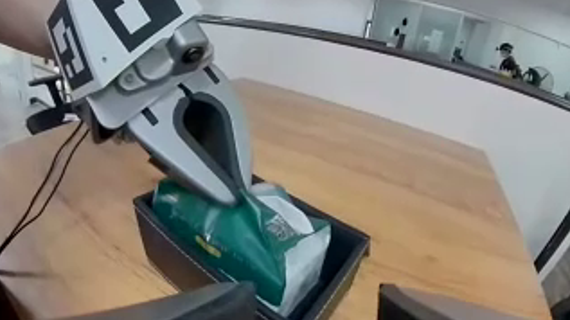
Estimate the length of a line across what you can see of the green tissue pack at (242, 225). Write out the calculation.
True size ~ 8.8 cm
Edge pixels: (214, 274), (267, 184)
Apparent size = sqrt((267 - 214)**2 + (274 - 184)**2) = 104 px
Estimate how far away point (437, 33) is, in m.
5.48
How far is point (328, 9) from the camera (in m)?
5.77
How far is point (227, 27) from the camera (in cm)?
111.4
